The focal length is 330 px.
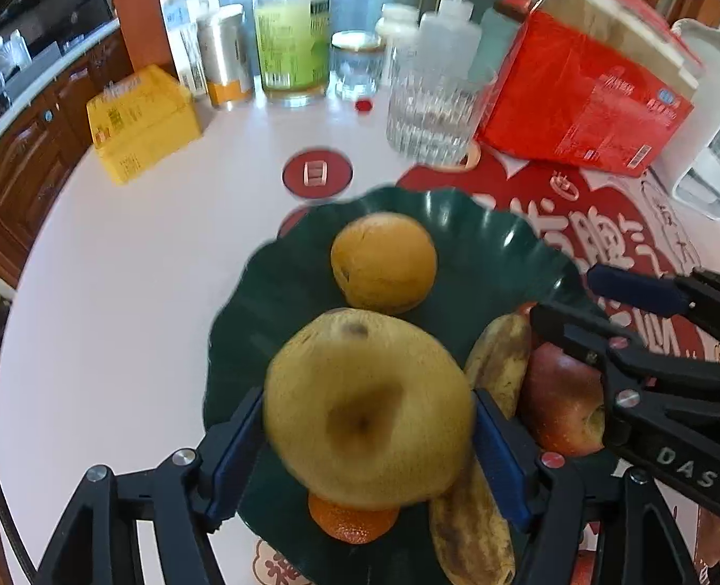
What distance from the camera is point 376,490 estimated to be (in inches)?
3.18

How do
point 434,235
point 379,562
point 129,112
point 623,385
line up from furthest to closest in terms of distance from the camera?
point 129,112
point 434,235
point 379,562
point 623,385

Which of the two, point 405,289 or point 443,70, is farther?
point 443,70

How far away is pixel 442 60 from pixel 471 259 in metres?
0.211

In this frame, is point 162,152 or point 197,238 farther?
point 162,152

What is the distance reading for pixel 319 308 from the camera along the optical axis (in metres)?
0.181

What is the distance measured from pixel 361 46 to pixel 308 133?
4.30 inches

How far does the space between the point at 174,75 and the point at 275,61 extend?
154 mm

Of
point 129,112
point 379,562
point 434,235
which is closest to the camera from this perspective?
point 379,562

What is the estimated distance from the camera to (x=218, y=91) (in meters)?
0.276

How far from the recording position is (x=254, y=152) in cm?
25.9

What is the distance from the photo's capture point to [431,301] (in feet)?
0.624

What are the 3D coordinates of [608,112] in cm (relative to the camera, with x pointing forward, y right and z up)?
(20.6, 23.3, 17.6)

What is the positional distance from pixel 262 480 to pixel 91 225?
0.866ft

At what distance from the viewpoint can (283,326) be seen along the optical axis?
17.2cm

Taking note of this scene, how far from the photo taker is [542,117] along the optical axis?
0.228m

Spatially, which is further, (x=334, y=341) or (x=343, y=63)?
(x=343, y=63)

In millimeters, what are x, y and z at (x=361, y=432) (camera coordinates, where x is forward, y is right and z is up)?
(85, 0, -39)

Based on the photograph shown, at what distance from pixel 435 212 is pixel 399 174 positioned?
0.228 ft

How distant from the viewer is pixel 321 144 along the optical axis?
26.6cm

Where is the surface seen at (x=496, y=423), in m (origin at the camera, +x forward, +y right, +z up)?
(0.087, 0.041, -0.039)

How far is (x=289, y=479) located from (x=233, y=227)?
17.0 cm

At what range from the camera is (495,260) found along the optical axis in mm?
200
